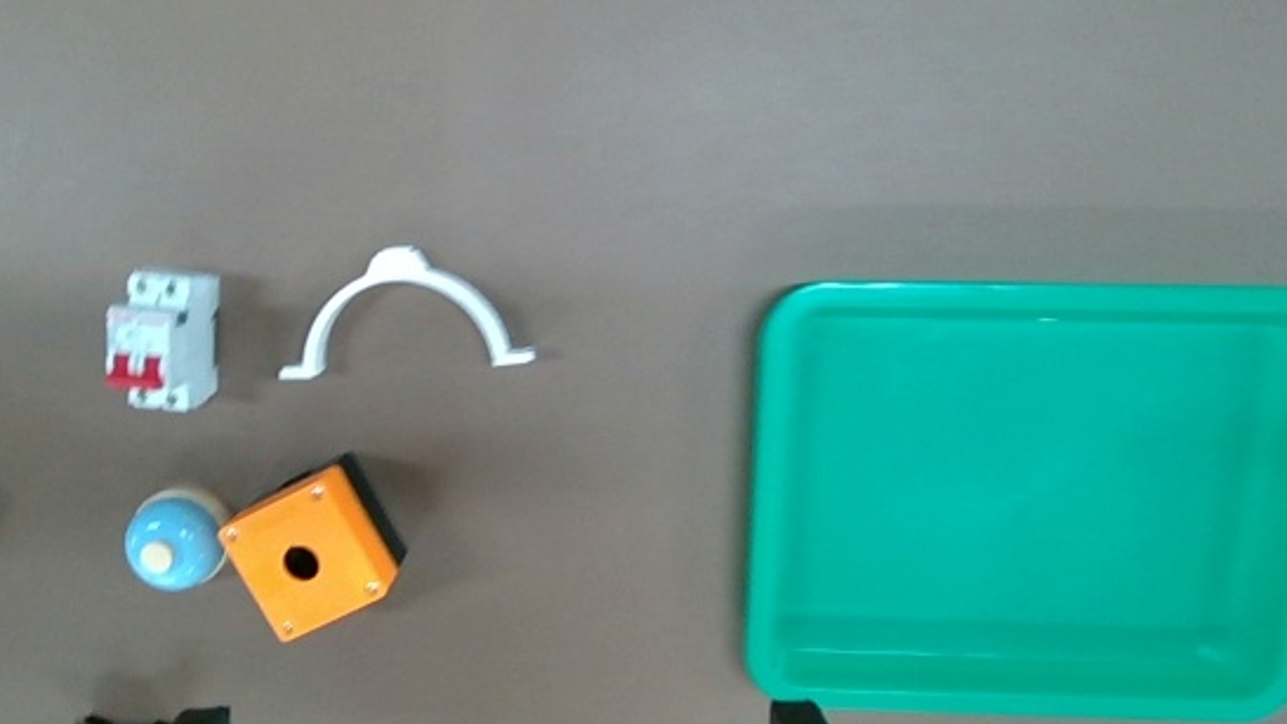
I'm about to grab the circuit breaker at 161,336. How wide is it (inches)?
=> 2.4
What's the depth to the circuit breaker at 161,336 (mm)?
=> 501
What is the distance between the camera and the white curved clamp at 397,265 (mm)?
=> 535
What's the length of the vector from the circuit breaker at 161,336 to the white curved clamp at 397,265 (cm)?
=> 13.6
